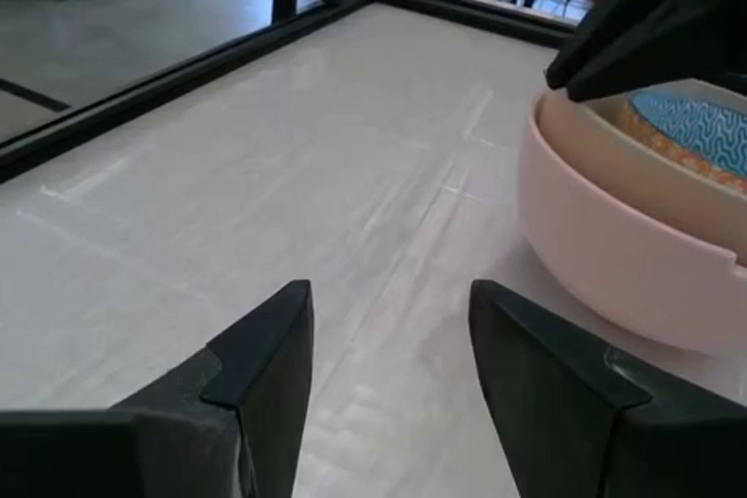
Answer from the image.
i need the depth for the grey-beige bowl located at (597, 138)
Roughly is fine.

approx. 22 centimeters

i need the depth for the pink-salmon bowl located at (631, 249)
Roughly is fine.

approx. 21 centimeters

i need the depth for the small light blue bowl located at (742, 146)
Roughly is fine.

approx. 25 centimeters

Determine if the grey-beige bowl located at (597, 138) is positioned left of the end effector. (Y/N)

N

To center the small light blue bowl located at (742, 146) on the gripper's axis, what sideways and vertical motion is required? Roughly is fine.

18 centimeters right / 0 centimeters up

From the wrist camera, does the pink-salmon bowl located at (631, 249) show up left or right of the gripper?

right

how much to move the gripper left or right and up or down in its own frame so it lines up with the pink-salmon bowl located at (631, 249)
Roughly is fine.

11 centimeters right / 3 centimeters down

